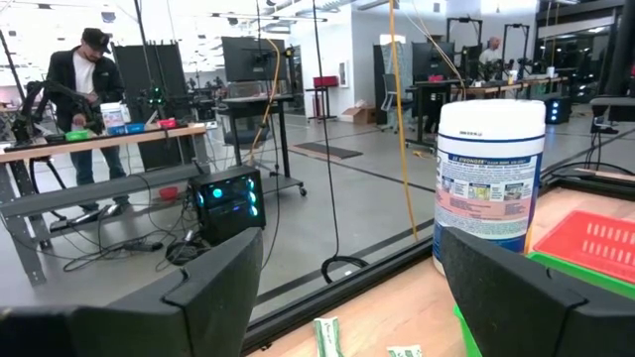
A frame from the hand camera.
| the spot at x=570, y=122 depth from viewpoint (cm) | 407 |
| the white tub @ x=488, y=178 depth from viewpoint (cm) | 31 |
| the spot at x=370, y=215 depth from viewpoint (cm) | 217 |
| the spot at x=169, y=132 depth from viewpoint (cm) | 153 |
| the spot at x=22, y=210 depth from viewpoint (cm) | 144 |
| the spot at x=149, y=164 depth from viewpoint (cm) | 218 |
